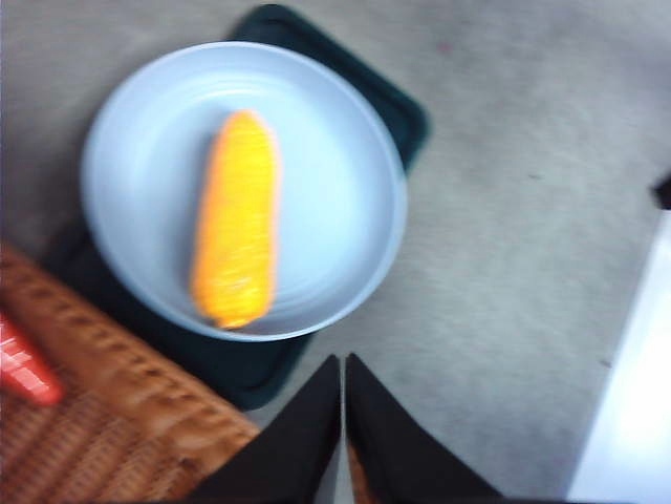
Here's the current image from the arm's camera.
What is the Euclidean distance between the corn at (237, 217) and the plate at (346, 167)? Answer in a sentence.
The distance from the corn at (237, 217) to the plate at (346, 167) is 4.4 inches.
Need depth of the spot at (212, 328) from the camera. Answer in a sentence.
The spot at (212, 328) appears at a camera distance of 11.2 inches.
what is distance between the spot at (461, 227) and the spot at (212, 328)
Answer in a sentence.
In the real scene, the spot at (461, 227) and the spot at (212, 328) are separated by 8.3 inches, point to point.
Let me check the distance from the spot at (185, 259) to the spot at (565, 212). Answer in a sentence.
From the spot at (185, 259) to the spot at (565, 212) it is 12.5 inches.
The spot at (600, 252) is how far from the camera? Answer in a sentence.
Relative to the camera, the spot at (600, 252) sits at a depth of 16.4 inches.
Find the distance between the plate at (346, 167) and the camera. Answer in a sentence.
From the viewpoint of this photo, the plate at (346, 167) is 14.2 inches away.
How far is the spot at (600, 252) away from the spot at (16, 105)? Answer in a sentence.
The estimated distance from the spot at (16, 105) to the spot at (600, 252) is 18.1 inches.
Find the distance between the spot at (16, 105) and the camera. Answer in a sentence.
From the lens, the spot at (16, 105) is about 12.3 inches away.
